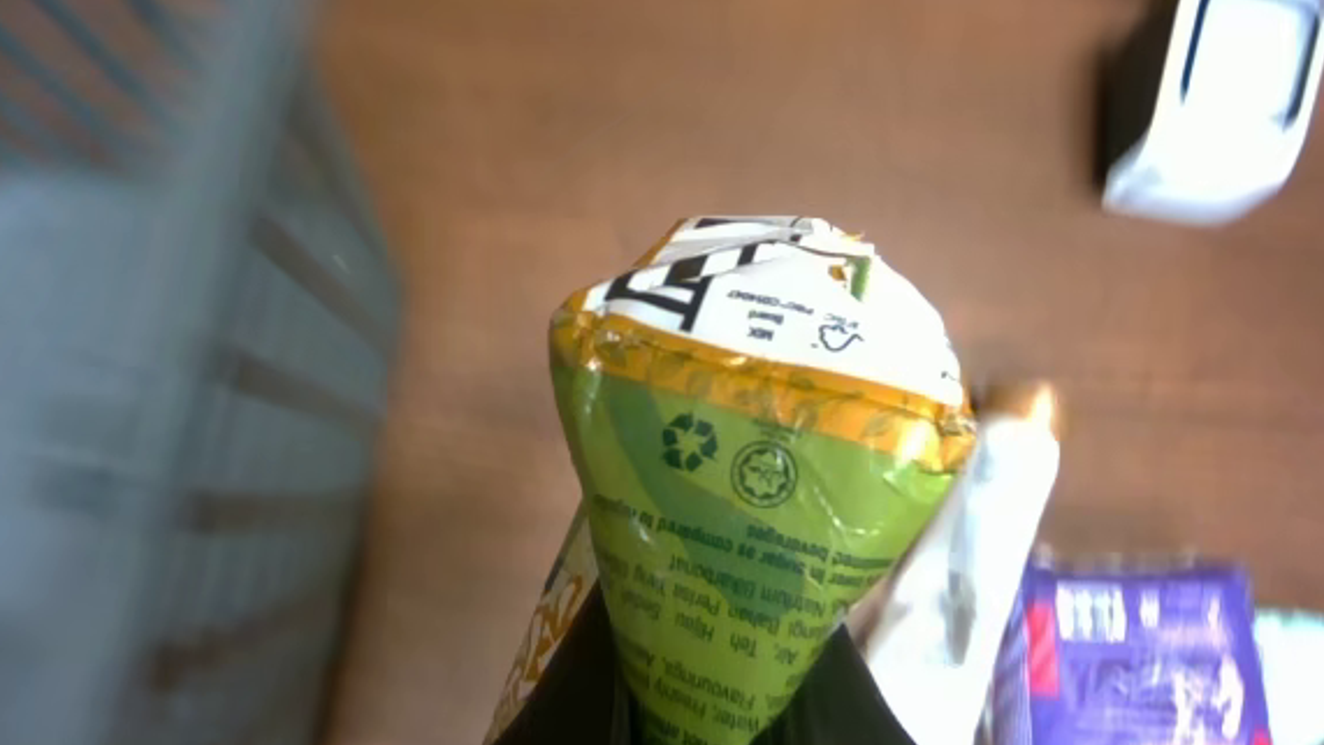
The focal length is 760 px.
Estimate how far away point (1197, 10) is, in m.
0.413
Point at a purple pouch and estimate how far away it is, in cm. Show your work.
Position in the image: (1130, 664)
Edge pixels: (1000, 660), (1257, 660)
Apparent size = 1257 − 1000 = 257 px
Actual size ≈ 12.6 cm
Distance from the camera = focal length × actual size / apparent size = 760 × 12.6 / 257 = 37.3 cm
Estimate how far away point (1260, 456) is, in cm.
44.7
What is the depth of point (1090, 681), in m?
0.347
